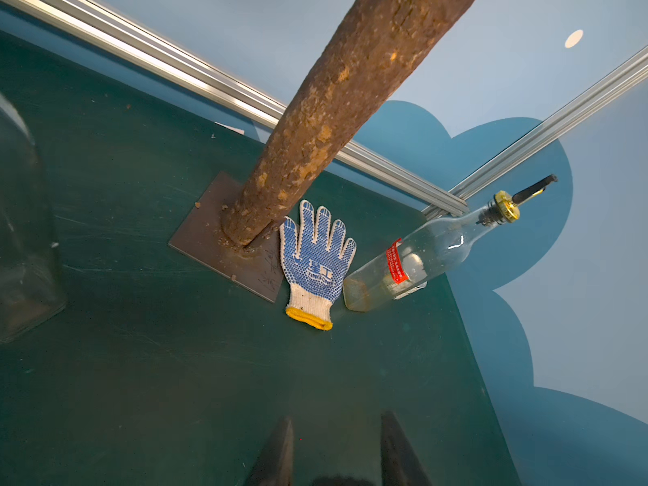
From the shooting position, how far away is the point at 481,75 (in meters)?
0.482

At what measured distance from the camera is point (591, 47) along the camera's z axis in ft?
1.527

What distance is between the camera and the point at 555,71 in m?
0.495

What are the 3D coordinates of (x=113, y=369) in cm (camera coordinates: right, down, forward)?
(-18.6, 10.5, 24.2)

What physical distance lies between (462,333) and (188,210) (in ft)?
1.971

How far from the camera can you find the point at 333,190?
55.2cm

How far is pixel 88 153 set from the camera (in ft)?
1.042

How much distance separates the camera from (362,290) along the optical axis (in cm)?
41.5

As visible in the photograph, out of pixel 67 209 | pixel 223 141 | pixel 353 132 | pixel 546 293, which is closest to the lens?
pixel 353 132

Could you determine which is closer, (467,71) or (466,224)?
(466,224)

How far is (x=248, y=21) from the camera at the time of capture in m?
0.372

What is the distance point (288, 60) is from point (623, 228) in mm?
635

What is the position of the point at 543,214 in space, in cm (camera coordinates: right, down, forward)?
(47.7, -5.6, 57.5)

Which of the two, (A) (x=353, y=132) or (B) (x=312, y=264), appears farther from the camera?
(B) (x=312, y=264)

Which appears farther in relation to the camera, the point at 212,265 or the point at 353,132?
the point at 212,265

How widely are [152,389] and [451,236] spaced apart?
13.53 inches

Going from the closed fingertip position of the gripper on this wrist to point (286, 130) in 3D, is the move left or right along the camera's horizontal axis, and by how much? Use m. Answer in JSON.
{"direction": "left", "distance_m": 0.035}

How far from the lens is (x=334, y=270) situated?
443 millimetres

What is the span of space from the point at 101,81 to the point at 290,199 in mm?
295

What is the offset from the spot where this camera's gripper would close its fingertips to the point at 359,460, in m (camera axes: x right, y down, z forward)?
(0.042, 0.205, 0.239)

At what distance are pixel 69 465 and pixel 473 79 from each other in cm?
68.3

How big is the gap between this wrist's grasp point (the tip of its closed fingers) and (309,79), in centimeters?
20.8

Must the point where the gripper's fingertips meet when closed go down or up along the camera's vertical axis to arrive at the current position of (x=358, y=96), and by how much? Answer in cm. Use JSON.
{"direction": "up", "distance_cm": 15.2}

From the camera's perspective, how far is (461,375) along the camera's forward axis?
0.537 metres

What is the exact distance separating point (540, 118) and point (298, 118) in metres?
0.617

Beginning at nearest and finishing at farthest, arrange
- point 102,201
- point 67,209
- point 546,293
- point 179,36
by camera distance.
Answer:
point 67,209 → point 102,201 → point 179,36 → point 546,293

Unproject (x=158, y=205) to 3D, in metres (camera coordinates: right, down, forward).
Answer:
(-0.194, -0.040, 0.335)
